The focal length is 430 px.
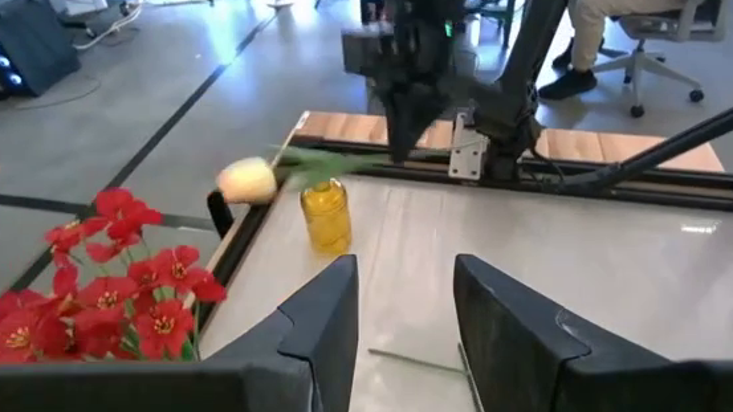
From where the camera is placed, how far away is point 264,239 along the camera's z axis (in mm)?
659

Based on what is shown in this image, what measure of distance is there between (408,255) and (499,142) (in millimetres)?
225

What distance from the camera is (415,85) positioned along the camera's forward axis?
400 millimetres

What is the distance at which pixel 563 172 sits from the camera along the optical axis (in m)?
0.709

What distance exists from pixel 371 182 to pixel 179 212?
144.9 cm

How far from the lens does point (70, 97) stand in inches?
109.01

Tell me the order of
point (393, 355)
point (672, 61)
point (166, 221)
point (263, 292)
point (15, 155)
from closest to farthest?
1. point (393, 355)
2. point (263, 292)
3. point (166, 221)
4. point (15, 155)
5. point (672, 61)

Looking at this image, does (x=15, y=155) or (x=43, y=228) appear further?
(x=15, y=155)

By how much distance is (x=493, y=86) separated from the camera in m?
0.596

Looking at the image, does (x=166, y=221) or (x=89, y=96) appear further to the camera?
(x=89, y=96)

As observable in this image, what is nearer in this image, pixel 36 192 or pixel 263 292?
pixel 263 292

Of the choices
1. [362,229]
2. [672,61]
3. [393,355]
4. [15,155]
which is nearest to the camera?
[393,355]

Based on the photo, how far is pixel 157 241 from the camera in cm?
179.1

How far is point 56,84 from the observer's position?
290.4 cm

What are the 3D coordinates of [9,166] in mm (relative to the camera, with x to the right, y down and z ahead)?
(-1884, -210, 2239)

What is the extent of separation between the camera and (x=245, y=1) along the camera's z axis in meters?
3.925

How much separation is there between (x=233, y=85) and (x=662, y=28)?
97.24 inches

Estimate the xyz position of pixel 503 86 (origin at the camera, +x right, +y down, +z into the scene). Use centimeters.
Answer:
(19.0, -16.6, 59.5)

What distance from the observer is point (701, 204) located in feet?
2.138

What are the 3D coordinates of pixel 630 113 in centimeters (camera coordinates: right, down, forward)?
(147.2, -51.8, 237.5)

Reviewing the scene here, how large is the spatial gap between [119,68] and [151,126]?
0.949 meters

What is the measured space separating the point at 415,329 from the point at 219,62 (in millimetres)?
2972

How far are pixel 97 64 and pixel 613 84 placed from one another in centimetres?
354.5
